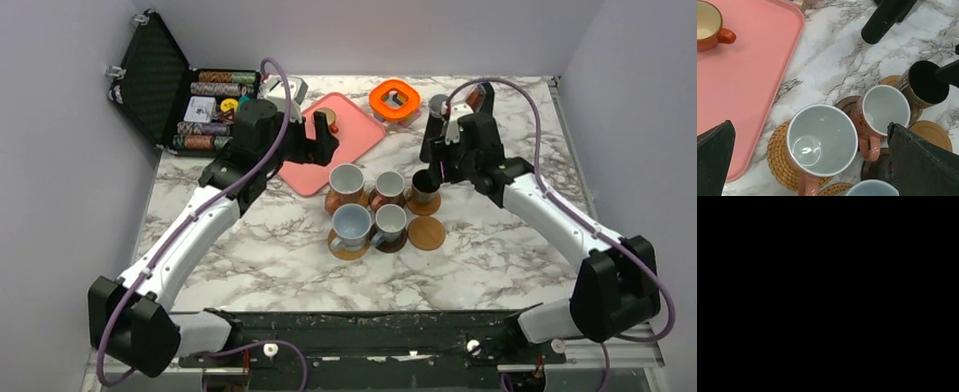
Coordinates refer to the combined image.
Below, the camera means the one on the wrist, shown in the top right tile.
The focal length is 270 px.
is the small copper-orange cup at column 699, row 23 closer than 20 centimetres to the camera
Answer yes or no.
no

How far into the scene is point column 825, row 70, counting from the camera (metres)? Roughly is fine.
0.45 metres

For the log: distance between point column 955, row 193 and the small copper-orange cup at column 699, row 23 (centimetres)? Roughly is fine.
38 centimetres

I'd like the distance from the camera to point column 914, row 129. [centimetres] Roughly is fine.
46 centimetres

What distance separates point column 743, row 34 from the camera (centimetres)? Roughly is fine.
43 centimetres

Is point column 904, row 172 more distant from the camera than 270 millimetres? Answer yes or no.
no

